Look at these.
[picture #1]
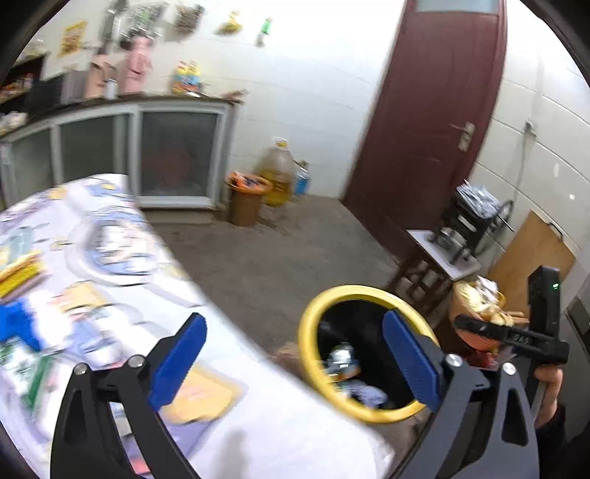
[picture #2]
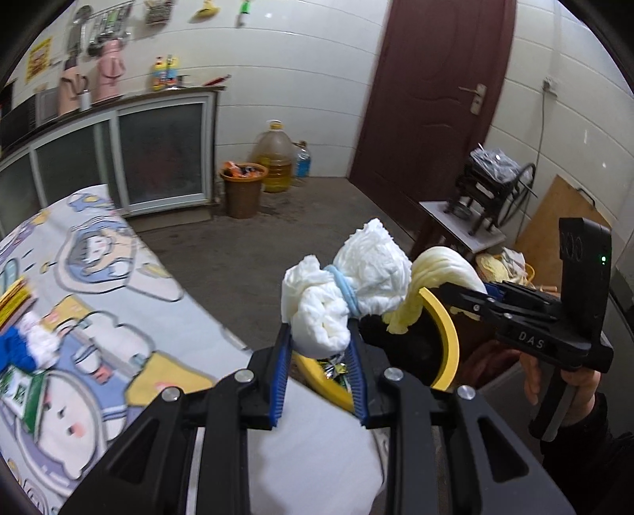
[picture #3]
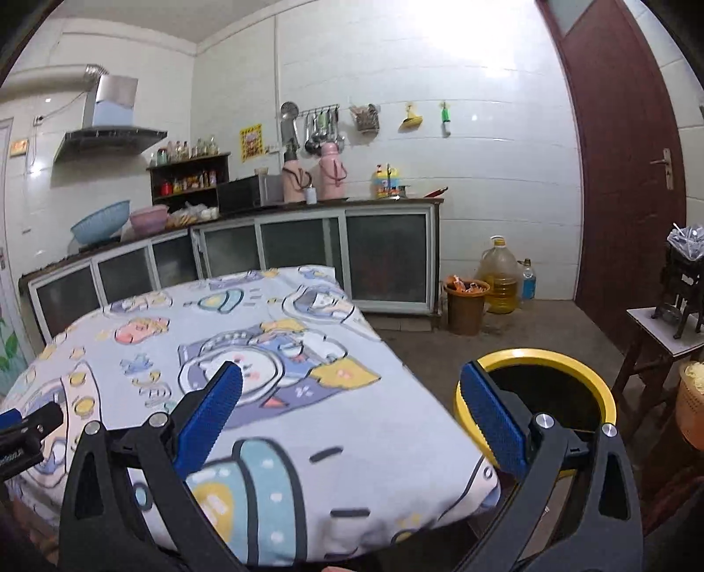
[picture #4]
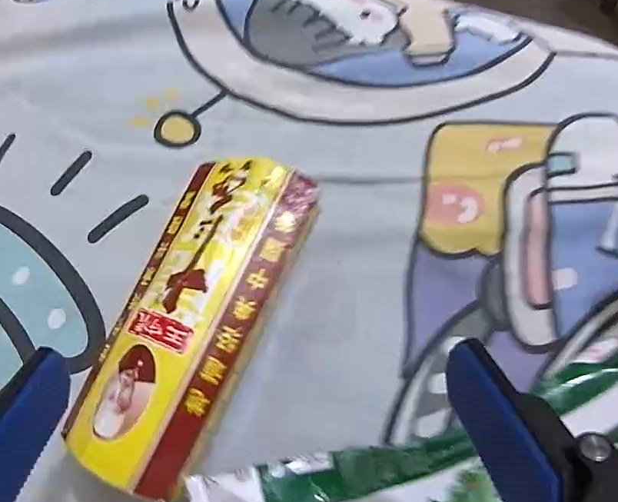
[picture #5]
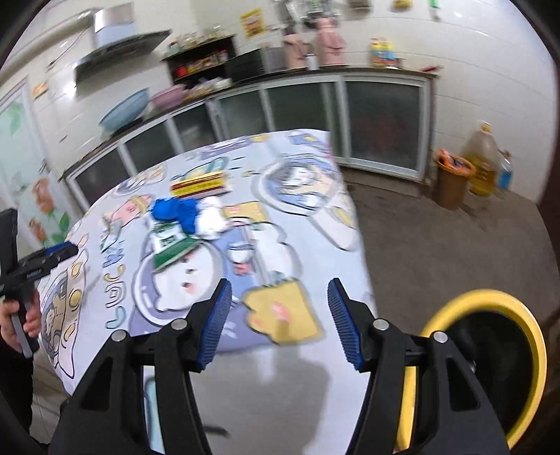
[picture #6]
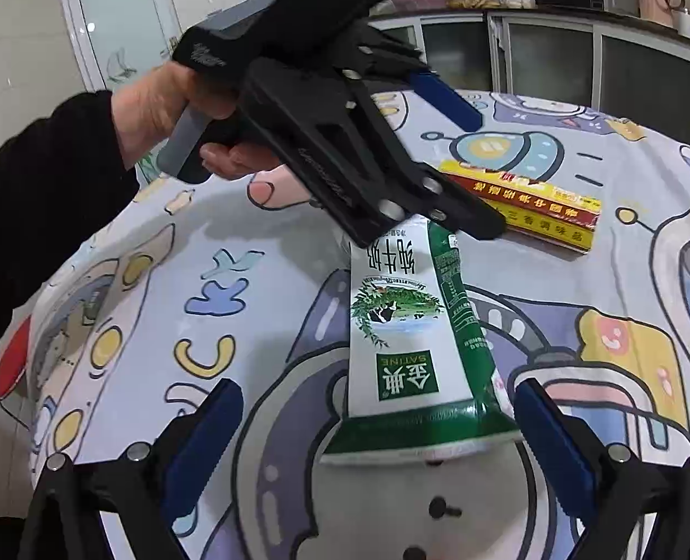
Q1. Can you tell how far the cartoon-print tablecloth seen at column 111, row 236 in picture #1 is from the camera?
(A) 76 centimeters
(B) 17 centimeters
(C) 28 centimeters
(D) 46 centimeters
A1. (C) 28 centimeters

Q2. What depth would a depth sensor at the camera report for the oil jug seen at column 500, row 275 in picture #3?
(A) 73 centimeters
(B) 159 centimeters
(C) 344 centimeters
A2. (B) 159 centimeters

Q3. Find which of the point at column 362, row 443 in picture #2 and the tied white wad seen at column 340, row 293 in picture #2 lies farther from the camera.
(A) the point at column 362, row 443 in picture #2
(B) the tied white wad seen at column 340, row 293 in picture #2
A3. (A) the point at column 362, row 443 in picture #2

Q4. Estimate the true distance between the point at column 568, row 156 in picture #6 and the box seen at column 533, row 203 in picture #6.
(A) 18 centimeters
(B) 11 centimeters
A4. (A) 18 centimeters

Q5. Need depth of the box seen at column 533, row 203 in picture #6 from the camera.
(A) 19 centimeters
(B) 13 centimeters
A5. (A) 19 centimeters

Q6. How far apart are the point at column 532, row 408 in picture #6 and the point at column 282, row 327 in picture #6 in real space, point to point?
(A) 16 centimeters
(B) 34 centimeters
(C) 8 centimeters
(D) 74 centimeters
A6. (A) 16 centimeters

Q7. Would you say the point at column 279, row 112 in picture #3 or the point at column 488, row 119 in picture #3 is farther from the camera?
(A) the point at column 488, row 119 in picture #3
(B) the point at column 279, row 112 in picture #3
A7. (B) the point at column 279, row 112 in picture #3

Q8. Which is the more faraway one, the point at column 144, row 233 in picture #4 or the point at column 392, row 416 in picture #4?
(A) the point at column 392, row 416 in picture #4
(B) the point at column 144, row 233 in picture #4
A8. (B) the point at column 144, row 233 in picture #4

